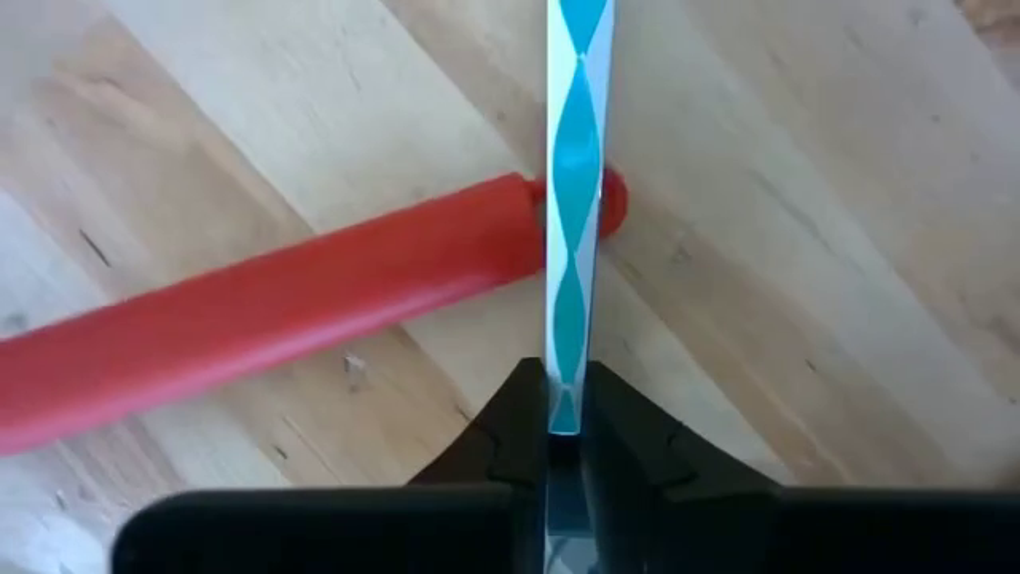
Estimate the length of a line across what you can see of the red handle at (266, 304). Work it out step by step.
Actual size: about 2.1 cm
Edge pixels: (251, 258), (285, 360)
Size in pixels = sqrt((285 - 251)^2 + (360 - 258)^2) = 108 px
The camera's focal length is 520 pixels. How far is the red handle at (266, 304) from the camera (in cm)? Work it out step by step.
Depth = focal length * actual size / size in pixels = 520 * 2.1 / 108 = 10.1 cm
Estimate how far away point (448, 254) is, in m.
0.10
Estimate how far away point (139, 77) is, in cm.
10.8
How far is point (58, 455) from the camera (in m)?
0.12
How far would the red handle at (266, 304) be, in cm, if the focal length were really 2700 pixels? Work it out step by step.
Depth = focal length * actual size / size in pixels = 2700 * 2.1 / 108 = 52.5 cm
